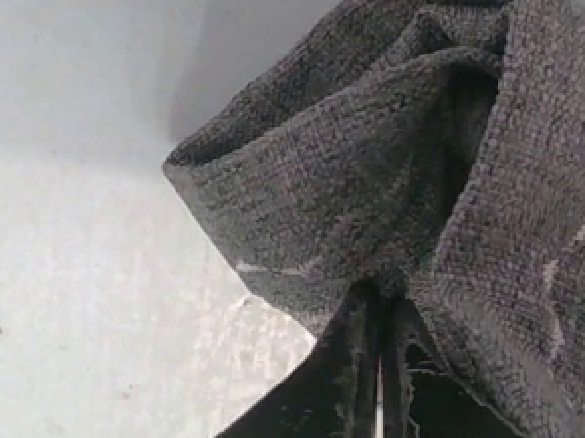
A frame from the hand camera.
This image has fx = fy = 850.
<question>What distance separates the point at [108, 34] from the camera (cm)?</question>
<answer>15.2</answer>
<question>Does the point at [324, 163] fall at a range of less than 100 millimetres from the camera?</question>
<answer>no</answer>
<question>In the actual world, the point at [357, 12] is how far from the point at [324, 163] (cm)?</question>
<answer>3.1</answer>
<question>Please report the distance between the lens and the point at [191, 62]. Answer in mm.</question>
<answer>153</answer>
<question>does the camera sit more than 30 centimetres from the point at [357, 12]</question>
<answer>no</answer>
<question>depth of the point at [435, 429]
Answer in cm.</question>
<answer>8.6</answer>
